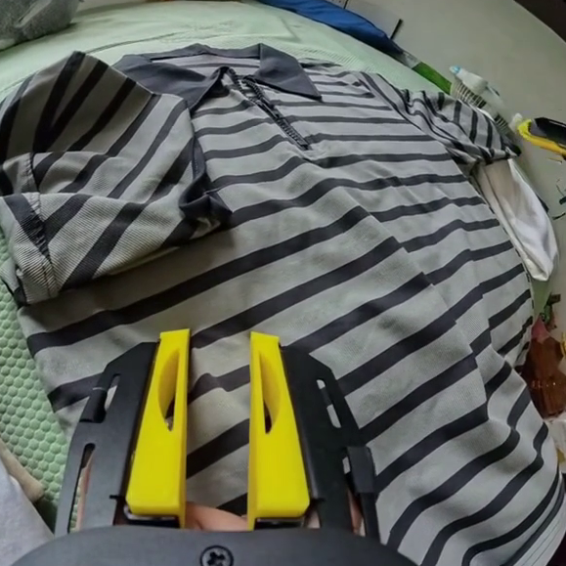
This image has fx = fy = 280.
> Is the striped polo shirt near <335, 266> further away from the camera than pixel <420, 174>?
No
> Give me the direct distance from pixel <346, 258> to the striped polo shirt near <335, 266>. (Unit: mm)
12 millimeters
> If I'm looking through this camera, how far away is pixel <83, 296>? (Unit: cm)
12.9 centimeters
